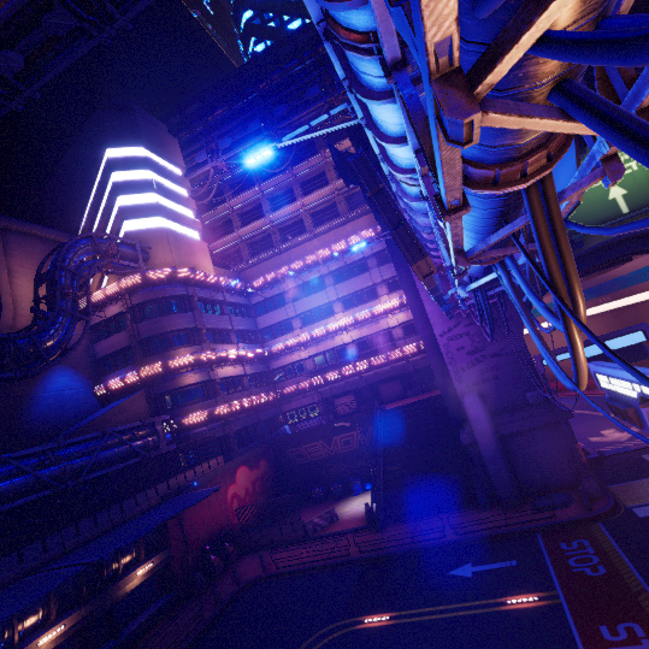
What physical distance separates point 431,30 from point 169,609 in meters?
28.6

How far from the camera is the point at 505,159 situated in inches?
168

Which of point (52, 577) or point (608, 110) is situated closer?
point (608, 110)

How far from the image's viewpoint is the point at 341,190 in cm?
4798

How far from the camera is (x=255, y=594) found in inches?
846

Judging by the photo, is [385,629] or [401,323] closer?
[385,629]

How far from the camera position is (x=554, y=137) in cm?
417

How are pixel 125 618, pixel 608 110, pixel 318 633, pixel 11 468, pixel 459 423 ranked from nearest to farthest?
1. pixel 608 110
2. pixel 318 633
3. pixel 11 468
4. pixel 125 618
5. pixel 459 423

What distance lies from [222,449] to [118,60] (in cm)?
6842

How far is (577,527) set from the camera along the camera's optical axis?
17.3 meters

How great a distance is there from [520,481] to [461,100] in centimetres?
2427

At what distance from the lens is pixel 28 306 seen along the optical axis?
30.1 meters

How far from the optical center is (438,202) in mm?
4866

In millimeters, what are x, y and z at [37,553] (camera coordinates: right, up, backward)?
(-12678, -10094, -17607)

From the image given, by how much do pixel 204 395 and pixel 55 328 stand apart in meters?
12.2

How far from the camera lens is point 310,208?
4967cm

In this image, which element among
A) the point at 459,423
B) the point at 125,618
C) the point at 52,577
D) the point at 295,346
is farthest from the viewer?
the point at 295,346

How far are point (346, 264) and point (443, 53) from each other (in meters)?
38.1

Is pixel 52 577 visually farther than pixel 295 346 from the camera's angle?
No

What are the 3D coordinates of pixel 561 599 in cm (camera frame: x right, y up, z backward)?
(818, -944, -1350)

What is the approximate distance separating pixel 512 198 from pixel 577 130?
238 centimetres

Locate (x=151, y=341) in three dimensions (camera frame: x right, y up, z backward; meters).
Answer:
(-14.37, -1.34, -32.25)

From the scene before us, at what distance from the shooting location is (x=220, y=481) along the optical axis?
96.5 feet
